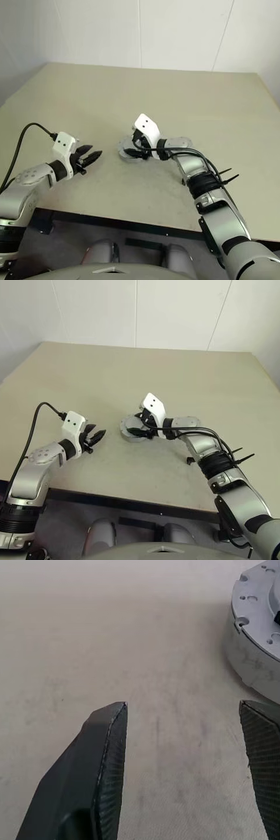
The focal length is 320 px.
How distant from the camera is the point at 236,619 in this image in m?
0.147

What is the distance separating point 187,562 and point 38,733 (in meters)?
0.168

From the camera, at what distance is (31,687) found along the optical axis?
0.160 meters

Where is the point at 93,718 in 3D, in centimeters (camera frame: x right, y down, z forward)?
(-1.4, 0.5, 9.2)

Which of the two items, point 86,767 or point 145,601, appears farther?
point 145,601

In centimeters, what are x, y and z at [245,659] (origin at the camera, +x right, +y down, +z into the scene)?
(5.0, -1.9, 14.8)

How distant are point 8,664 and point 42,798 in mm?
122

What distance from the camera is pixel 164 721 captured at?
0.494 ft

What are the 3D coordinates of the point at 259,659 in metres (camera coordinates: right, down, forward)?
(0.054, -0.018, 0.141)

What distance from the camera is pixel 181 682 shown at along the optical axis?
165 mm

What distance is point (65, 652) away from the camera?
17.5cm

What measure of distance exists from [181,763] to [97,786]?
79 mm

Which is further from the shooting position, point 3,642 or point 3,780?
point 3,642

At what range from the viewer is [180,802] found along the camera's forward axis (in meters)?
0.128

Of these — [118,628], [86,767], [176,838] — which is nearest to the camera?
[86,767]

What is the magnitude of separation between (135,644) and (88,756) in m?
0.118

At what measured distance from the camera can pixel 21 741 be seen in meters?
0.143

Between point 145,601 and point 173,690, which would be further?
point 145,601

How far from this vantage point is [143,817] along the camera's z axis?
0.409 ft

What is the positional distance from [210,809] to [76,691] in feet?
0.273

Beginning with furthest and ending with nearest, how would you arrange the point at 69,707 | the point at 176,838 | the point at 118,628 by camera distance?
the point at 118,628, the point at 69,707, the point at 176,838

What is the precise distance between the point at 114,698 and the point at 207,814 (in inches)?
2.70

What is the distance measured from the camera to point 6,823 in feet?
0.401
